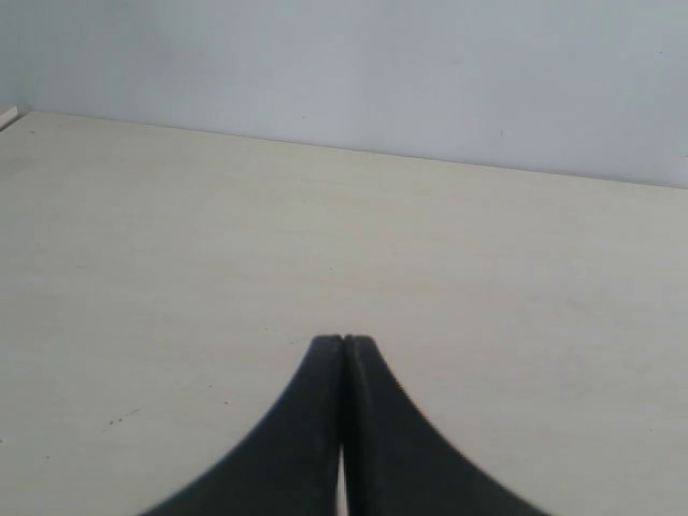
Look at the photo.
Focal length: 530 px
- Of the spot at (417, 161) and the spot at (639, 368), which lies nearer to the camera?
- Depth-wise, of the spot at (417, 161) and the spot at (639, 368), the nearer is the spot at (639, 368).
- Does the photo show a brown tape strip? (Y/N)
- N
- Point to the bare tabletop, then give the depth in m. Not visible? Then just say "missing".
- (215, 237), 0.480 m
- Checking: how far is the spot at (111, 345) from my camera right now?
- Judging by eye, the spot at (111, 345) is 0.358 m from the camera.
